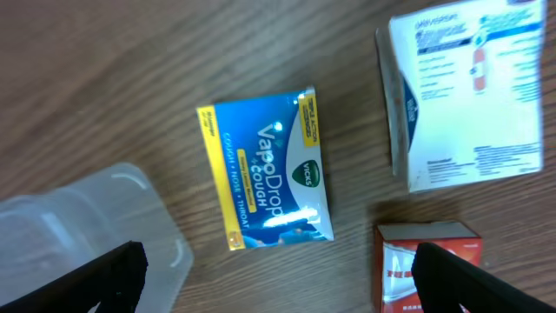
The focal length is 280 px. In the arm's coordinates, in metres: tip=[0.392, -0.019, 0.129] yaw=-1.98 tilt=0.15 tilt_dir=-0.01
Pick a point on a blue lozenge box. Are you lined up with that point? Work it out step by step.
Blue lozenge box: at (261, 137)
Going straight down, the gripper lands at: (285, 164)
Error right in the picture: about -0.016 m
Error up in the picture: about 0.018 m
Picture right, in the arm's axes = (cos(yaw), sin(yaw)) = (cos(-1.98), sin(-1.98)) = (-0.398, -0.917)
Picture up, in the arm's axes = (-sin(yaw), cos(yaw)) = (0.917, -0.398)
Move = error right * picture right + error up * picture up = -0.016 * (-0.398, -0.917) + 0.018 * (0.917, -0.398) = (0.023, 0.008) m
New position = tip + move = (0.392, -0.019) + (0.023, 0.008) = (0.415, -0.011) m
Distance to move = sqrt(0.023^2 + 0.008^2) = 0.024 m
Lined up (within 0.02 m)? 0.024 >= 0.02, so no
